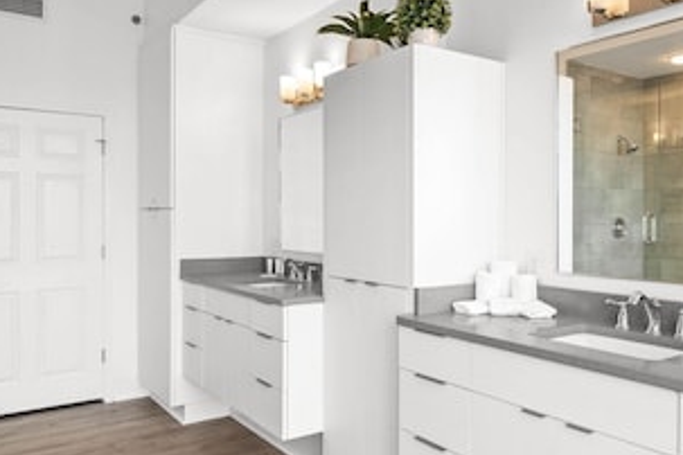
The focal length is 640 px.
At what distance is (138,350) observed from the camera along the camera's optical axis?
5.04m

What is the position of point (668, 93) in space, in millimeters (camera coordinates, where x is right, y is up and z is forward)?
(1127, 462, 2112)

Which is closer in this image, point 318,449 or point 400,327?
point 400,327

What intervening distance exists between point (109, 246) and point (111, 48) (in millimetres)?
1467

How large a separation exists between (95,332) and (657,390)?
4203mm

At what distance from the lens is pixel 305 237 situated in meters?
4.05

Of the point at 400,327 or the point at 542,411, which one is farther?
the point at 400,327

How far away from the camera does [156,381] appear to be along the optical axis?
4.70 meters

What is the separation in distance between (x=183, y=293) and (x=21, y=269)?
120cm

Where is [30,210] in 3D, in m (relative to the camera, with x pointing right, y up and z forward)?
(-2.12, 0.12, 4.66)

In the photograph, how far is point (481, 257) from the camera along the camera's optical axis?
2712mm

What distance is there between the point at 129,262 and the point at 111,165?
731 mm

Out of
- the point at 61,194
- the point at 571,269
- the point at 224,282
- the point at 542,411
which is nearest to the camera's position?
the point at 542,411

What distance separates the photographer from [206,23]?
4.26 metres

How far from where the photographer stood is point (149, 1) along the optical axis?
492cm

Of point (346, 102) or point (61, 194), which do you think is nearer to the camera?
point (346, 102)

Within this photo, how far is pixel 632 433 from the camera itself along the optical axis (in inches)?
64.9

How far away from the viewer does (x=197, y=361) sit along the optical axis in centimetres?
415

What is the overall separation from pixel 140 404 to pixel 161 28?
8.79ft

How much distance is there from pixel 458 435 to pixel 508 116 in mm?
1340

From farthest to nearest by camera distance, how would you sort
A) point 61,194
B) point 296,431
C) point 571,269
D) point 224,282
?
point 61,194 → point 224,282 → point 296,431 → point 571,269

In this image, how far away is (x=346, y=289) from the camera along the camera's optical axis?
116 inches

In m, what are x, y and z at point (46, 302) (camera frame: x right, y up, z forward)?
(-2.04, -0.52, 4.73)
